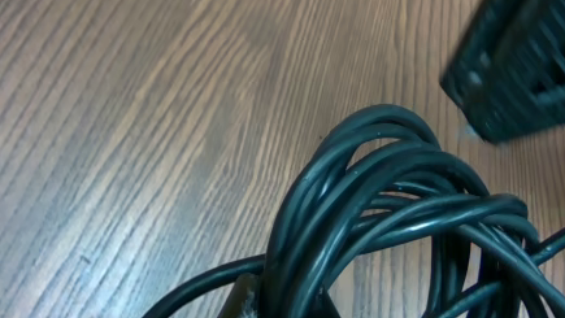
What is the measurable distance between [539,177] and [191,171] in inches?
10.88

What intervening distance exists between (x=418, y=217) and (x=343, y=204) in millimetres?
24

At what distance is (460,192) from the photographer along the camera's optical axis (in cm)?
11.9

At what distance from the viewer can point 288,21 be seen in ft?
1.127

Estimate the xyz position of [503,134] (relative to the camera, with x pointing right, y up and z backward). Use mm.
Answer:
(56, 6, -106)

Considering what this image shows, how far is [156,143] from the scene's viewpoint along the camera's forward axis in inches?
10.73

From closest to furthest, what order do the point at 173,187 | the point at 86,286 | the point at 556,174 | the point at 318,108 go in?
the point at 86,286 → the point at 173,187 → the point at 318,108 → the point at 556,174

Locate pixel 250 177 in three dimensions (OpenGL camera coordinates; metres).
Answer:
(-0.021, -0.012, -0.279)

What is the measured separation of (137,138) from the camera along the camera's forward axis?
10.65 inches

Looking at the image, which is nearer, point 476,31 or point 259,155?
point 476,31

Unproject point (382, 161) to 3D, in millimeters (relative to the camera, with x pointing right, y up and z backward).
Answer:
(25, -1, -104)

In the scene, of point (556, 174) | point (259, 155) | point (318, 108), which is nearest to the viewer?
point (259, 155)

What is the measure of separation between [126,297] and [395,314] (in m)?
0.160

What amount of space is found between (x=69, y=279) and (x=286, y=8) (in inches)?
10.01

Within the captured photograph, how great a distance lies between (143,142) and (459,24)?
309 mm

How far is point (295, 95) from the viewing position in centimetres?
31.5

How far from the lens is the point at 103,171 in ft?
0.842

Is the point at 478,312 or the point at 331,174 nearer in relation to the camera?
the point at 331,174

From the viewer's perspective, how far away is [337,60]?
339 millimetres

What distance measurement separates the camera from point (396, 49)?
0.360m

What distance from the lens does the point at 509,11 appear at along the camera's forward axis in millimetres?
114

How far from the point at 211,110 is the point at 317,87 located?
0.085 m

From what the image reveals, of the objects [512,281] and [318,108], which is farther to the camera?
[318,108]
